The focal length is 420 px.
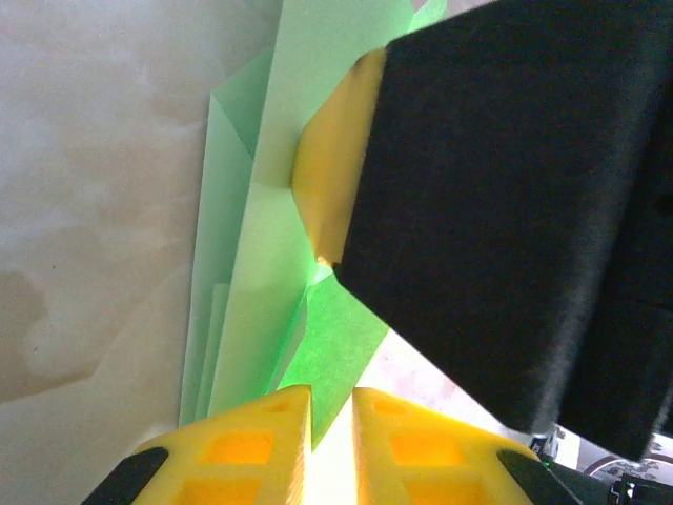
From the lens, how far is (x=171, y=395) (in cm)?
9.5

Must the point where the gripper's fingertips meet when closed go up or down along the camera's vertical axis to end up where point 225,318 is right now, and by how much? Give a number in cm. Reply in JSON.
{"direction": "up", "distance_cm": 1.9}

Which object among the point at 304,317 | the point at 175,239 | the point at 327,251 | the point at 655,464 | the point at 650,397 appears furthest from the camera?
the point at 655,464

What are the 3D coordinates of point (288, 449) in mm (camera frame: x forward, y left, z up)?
(64, 6, -30)

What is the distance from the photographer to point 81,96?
0.07 metres

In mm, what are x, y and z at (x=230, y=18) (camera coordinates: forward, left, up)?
(95, 23, 55)

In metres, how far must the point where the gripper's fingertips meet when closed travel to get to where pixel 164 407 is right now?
0.04

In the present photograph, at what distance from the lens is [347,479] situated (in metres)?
0.16

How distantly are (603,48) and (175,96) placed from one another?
7.7cm

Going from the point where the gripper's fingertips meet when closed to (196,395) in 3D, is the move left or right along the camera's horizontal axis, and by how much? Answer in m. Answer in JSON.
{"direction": "left", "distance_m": 0.033}

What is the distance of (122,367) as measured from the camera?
0.280ft

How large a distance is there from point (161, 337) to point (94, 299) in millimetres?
17

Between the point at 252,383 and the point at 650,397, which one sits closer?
the point at 650,397

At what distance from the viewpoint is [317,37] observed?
0.11 metres

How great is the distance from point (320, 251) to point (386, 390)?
0.392ft

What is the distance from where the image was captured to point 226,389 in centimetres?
10.6

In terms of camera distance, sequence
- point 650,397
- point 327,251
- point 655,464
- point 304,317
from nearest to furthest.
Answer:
1. point 650,397
2. point 327,251
3. point 304,317
4. point 655,464

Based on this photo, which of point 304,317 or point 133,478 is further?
point 304,317

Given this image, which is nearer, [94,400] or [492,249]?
[492,249]

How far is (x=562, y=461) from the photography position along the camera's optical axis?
1.451 ft

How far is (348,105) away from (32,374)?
7.2cm

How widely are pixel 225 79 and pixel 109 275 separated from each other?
5.1 cm

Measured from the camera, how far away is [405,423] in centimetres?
7.2

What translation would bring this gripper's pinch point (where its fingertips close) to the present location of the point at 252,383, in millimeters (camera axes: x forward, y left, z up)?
(17, 21, 0)

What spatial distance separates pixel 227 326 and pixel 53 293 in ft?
0.13

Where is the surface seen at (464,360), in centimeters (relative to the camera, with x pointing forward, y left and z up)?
(5.3, -1.7, -1.3)

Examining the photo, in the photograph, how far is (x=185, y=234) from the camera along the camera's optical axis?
3.66 inches
